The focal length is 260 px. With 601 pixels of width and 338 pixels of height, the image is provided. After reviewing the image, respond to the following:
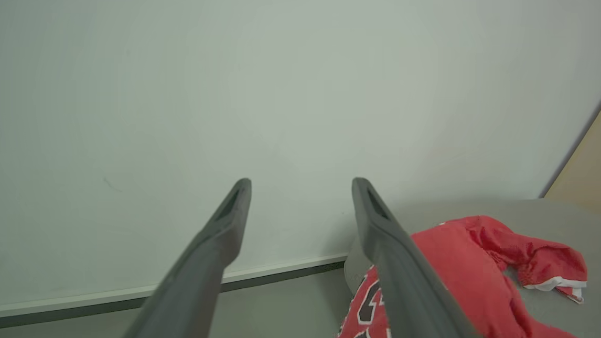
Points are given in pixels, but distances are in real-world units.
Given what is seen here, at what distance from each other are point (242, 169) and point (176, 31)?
0.753ft

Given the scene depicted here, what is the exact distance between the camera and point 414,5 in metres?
0.43

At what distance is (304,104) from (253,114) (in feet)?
0.30

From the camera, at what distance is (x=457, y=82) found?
0.54 meters

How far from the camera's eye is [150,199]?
16.87 inches

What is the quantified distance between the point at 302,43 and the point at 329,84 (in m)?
0.08

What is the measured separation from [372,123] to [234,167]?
281mm

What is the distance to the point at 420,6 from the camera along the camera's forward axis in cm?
43.0

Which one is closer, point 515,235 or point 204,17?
point 204,17

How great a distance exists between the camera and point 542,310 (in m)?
0.40

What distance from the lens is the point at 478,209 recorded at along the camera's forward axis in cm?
75.0

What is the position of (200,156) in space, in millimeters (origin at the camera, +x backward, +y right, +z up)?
(-429, -168, 21)

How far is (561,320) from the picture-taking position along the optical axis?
38.5 centimetres

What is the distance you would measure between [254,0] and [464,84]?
1.544 ft

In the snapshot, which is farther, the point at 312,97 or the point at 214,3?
the point at 312,97

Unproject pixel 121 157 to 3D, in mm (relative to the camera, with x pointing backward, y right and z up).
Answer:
(-380, -272, 17)

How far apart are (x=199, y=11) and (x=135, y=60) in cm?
10.4

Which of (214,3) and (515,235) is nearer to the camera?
(214,3)

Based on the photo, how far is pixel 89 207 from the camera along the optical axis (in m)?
0.39

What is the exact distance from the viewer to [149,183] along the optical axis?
0.42 metres

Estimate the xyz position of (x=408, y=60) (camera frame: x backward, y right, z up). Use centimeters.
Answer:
(-47.5, 19.9, 20.1)
